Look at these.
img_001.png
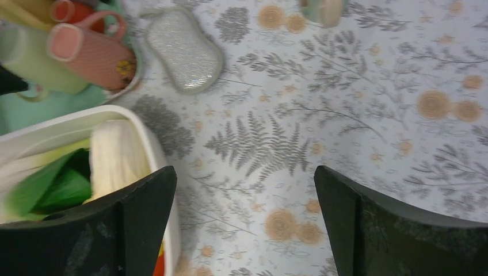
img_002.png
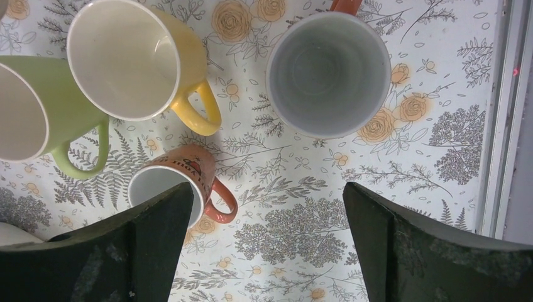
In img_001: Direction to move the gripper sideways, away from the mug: right.
